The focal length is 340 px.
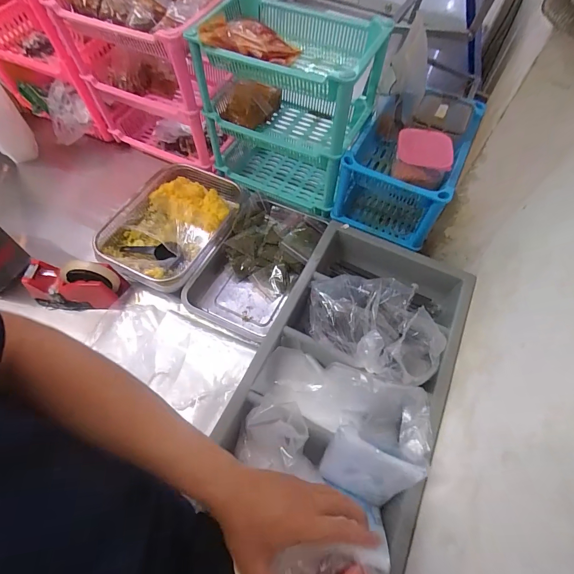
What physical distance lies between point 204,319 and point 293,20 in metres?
0.63

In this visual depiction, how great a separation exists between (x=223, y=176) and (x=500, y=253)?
0.58 meters

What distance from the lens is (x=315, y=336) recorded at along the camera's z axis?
56.3cm

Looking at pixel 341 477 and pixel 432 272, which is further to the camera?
pixel 432 272

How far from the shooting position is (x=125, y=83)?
2.521 ft

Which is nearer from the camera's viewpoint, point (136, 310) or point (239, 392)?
point (239, 392)

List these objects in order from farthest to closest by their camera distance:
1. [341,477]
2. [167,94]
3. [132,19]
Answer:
[167,94] > [132,19] > [341,477]

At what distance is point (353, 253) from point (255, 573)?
0.52 metres

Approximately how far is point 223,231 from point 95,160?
47.9 centimetres

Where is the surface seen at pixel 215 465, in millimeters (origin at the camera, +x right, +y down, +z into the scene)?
(-68, 171, 329)

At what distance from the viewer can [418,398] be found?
1.658 ft

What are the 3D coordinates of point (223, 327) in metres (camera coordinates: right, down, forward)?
(-0.118, 0.076, 0.635)

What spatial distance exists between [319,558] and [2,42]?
1.26m

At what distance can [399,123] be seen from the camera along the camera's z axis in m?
0.69

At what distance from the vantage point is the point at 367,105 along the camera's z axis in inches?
27.22

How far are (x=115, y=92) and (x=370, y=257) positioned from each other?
2.144 feet

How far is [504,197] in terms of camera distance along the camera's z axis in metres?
0.55

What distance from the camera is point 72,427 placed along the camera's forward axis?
292mm

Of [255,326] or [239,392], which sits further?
[255,326]

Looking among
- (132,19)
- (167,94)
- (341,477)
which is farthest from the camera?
(167,94)

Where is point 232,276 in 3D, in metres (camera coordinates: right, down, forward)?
(-0.113, -0.021, 0.708)

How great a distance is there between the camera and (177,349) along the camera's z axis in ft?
2.01

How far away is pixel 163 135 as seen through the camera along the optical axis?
90.6 cm
